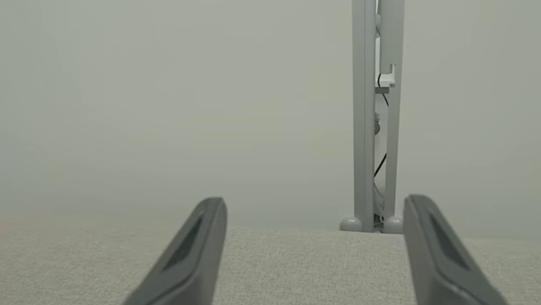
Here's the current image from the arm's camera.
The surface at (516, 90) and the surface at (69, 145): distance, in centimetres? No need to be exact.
Approx. 76 cm
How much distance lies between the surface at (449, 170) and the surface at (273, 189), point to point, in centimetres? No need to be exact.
Approx. 30 cm
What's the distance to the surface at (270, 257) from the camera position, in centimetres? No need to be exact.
Approx. 41 cm
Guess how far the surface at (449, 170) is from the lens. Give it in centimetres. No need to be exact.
Approx. 70 cm
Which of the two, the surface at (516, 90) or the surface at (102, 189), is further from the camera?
The surface at (102, 189)
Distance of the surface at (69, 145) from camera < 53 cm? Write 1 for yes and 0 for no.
0
